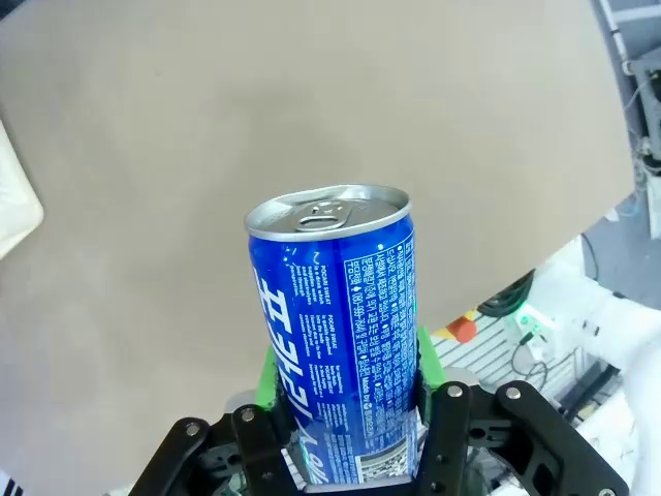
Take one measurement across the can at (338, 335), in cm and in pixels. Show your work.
Physical size ≈ 4.6 cm
Endpoints: (273, 345), (416, 324)
Apparent size = sqrt((416 - 273)^2 + (345 - 324)^2) = 145 px
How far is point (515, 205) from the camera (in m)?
0.45
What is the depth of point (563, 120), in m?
0.44
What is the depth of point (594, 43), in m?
0.42
